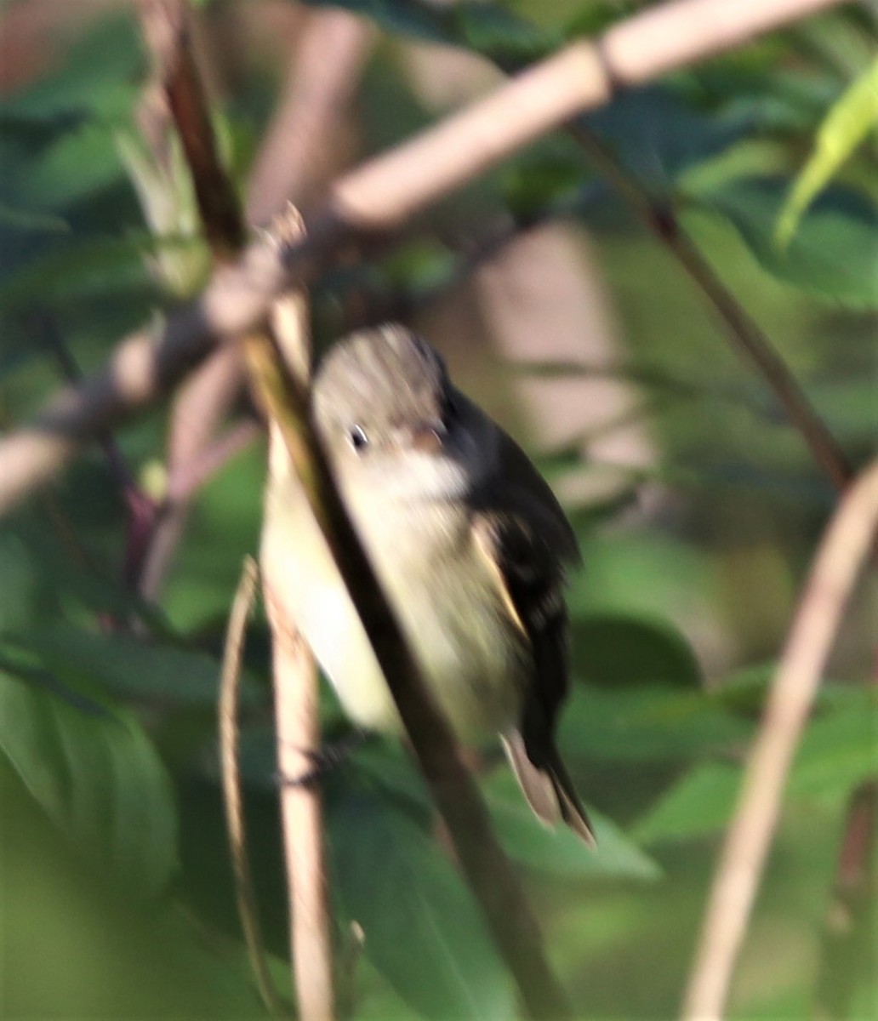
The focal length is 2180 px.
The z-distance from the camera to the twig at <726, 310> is 41.2 cm.
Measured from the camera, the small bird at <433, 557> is 42.0 cm away.
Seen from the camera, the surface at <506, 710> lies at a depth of 43.0 cm.
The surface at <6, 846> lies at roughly 21.0 cm from the camera.
